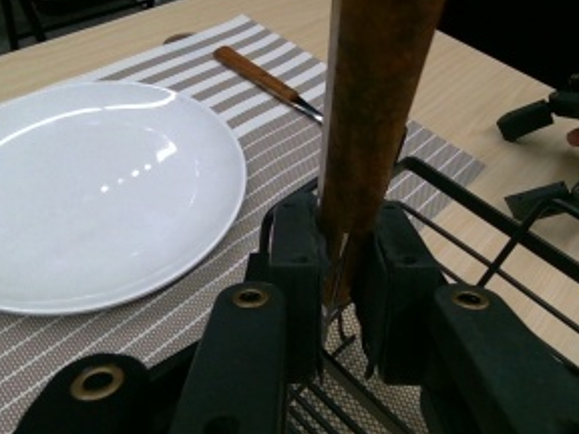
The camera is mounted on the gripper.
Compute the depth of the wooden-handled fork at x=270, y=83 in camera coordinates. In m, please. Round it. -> It's about 0.38 m away.
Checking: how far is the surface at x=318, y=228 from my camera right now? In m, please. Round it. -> It's about 0.09 m away.
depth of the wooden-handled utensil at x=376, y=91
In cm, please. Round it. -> Its depth is about 6 cm.
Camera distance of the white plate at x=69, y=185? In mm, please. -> It's roughly 295 mm from the lens.
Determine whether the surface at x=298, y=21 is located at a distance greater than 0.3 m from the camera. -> yes
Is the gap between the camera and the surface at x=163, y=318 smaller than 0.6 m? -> yes
